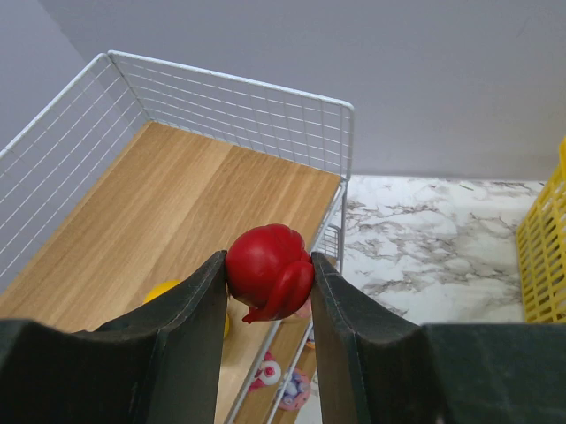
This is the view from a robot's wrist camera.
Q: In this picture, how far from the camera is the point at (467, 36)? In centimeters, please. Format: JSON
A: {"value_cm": 46.6}
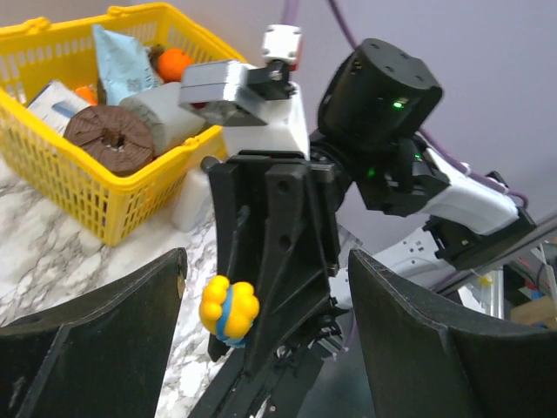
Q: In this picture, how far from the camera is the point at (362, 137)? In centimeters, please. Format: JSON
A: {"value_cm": 25.3}
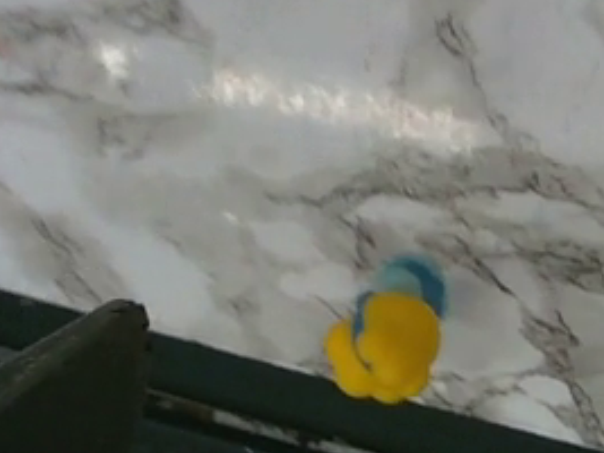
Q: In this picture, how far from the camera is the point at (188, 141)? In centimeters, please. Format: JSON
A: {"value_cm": 29.7}
